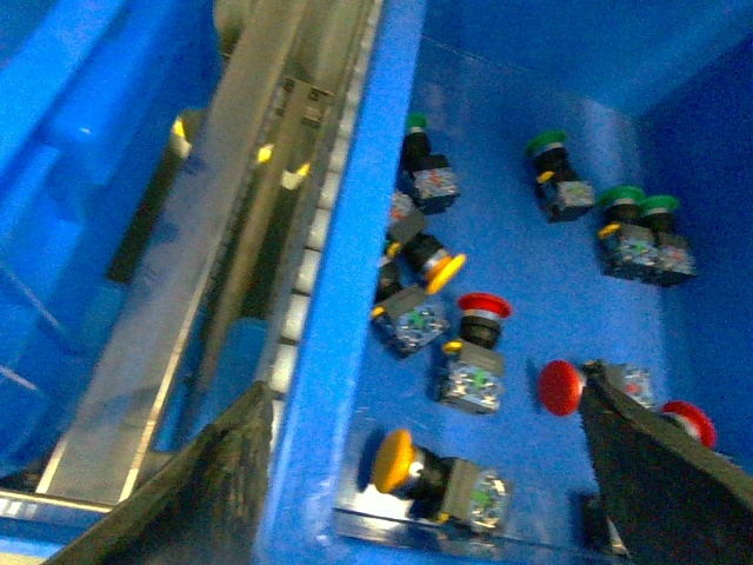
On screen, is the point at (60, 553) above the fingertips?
No.
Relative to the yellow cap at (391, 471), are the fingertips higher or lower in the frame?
In the frame, the fingertips appear higher than the yellow cap at (391, 471).
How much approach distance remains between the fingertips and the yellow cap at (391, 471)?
The approach-axis offset between the TCP and the yellow cap at (391, 471) is 9.6 cm.
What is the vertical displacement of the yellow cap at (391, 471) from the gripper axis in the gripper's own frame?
The up/down move of the end effector in its own frame that lines it up with the yellow cap at (391, 471) is 14.6 cm down.
